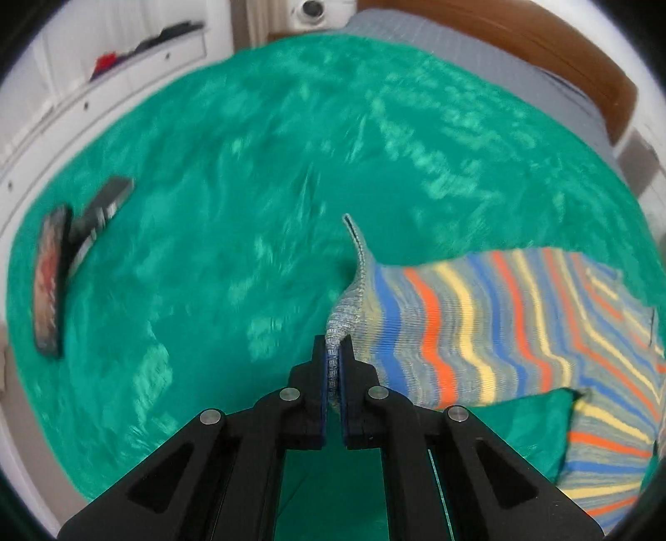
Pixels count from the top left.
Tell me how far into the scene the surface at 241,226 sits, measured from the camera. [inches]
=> Approx. 6.8 in.
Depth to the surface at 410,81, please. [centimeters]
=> Approx. 35.6 cm.
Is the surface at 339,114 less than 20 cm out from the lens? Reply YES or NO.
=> NO.
